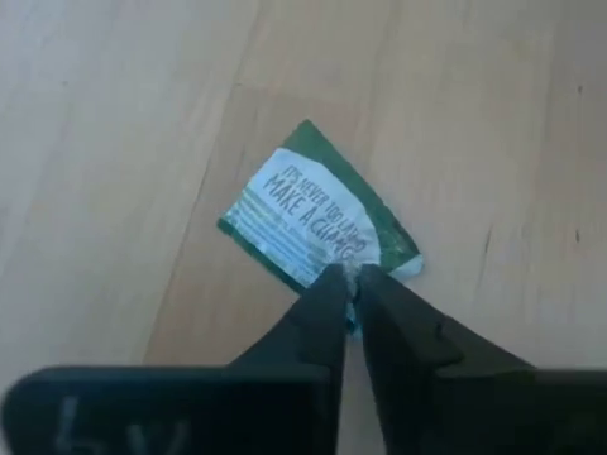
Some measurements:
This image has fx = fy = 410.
(1) what's the real distance the spot at pixel x=192, y=288 to the green-and-white sachet @ x=310, y=219
Tell me briefly.
Solution: About 3.5 centimetres apart.
(2) In this picture, how far from the camera is the spot at pixel x=173, y=85? Tell me briefly.
Solution: Around 12.1 centimetres.
(3) need distance the spot at pixel x=173, y=85 to the spot at pixel x=311, y=132
Tell me briefly.
Solution: Approximately 4.4 centimetres.
